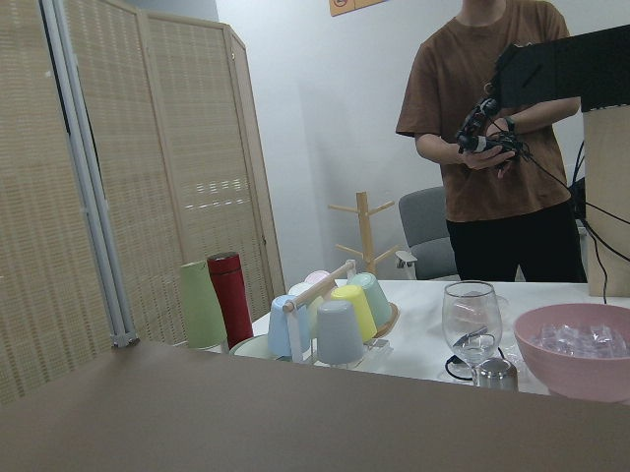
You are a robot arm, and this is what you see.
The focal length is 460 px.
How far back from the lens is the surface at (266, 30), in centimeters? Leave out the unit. 261.4
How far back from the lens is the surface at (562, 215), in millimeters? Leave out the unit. 1342
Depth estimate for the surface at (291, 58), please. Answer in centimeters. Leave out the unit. 258.5
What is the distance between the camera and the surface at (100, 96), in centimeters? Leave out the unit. 132.1
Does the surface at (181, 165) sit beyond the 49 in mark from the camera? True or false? true
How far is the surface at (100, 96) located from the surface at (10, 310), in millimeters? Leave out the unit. 634
